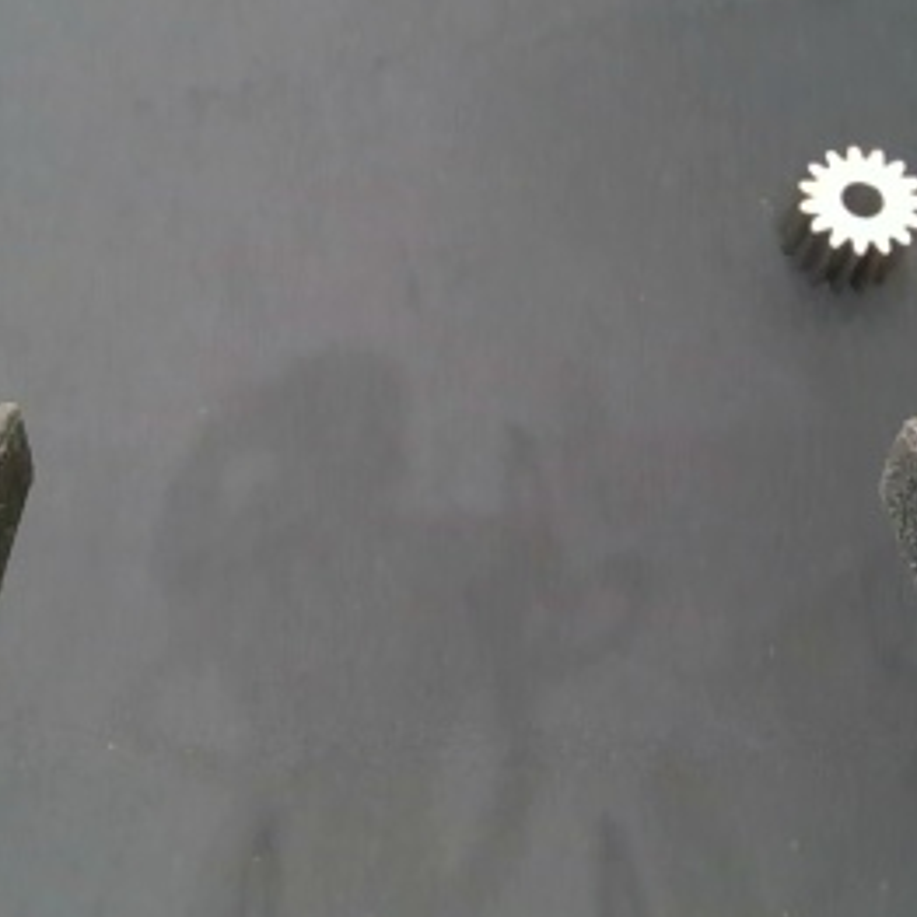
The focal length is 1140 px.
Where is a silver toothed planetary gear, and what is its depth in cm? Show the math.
Location: (859, 215)
Endpoints: (814, 276), (889, 162)
Size in the image = √((889 - 814)² + (276 - 162)²) = 136 px
Physical size ≈ 4.6 cm
Depth = focal length · physical size / size in the image = 1140 · 4.6 / 136 = 38.6 cm
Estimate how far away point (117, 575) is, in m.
0.384
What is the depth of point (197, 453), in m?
0.398
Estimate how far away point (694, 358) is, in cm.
40.1
